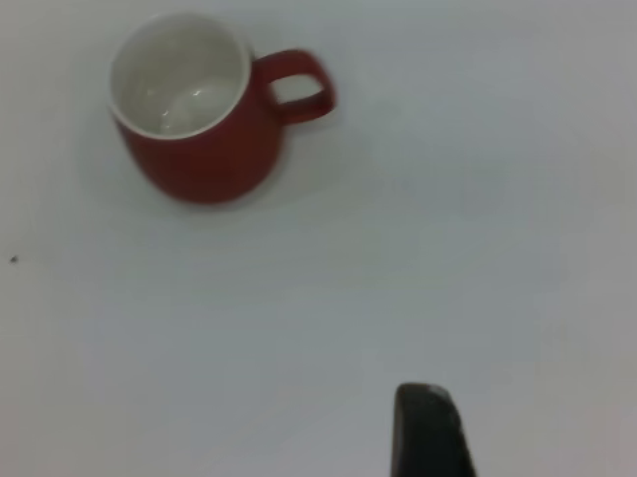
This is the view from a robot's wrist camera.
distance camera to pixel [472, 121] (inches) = 19.3
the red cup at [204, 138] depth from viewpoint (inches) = 15.8
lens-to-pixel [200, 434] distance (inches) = 17.4
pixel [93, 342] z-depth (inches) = 18.3
